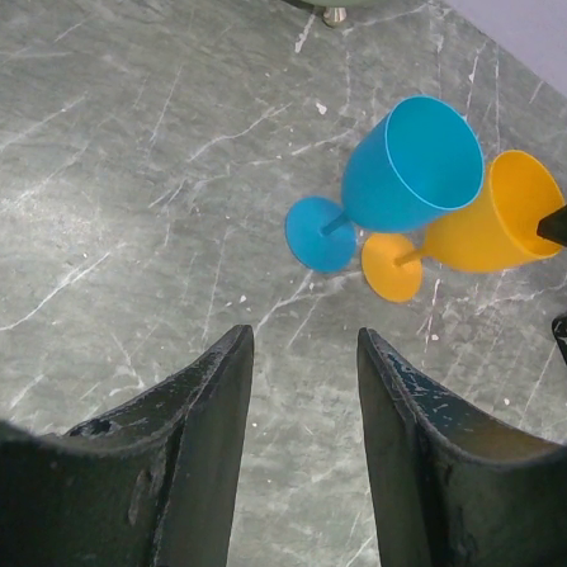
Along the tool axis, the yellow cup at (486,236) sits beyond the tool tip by 166mm.
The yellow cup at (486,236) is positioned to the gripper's right.
